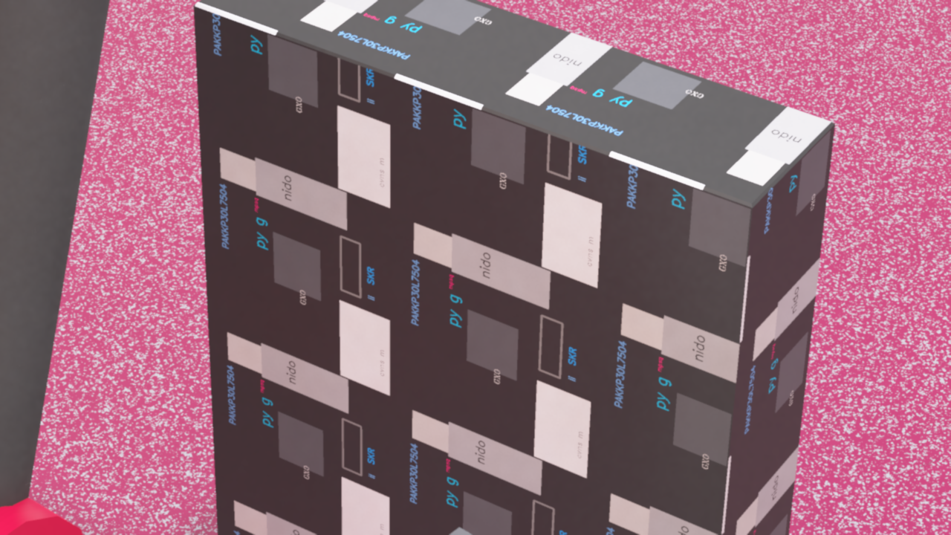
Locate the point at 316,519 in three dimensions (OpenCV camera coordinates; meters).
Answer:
(-0.057, 0.091, 1.020)

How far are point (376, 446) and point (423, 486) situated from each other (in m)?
0.022

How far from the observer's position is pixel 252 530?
1.044 m

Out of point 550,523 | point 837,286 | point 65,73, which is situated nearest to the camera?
point 65,73

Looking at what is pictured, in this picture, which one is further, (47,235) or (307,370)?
(307,370)

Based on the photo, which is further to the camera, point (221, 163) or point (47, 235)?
point (221, 163)

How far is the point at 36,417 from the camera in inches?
35.91

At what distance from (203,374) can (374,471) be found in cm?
23.6

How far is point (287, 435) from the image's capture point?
1.005 meters

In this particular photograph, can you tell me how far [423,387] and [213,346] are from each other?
0.091 metres

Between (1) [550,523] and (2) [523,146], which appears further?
(1) [550,523]

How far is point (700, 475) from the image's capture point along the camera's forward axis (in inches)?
35.52

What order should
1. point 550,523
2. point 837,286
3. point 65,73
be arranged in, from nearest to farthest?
point 65,73 → point 550,523 → point 837,286

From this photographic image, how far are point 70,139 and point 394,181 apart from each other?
0.355ft

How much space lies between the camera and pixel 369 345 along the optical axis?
0.957m

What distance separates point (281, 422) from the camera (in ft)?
3.292

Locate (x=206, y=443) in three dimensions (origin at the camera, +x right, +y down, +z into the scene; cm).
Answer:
(-11.1, 7.3, 117.3)

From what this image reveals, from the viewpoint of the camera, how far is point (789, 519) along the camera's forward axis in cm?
96.6

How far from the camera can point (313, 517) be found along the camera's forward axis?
1.021 m

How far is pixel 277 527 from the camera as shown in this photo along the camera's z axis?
103.5cm

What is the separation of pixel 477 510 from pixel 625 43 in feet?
1.674

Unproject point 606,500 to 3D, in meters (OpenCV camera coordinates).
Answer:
(0.043, 0.077, 0.932)

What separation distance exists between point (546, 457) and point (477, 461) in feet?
0.100
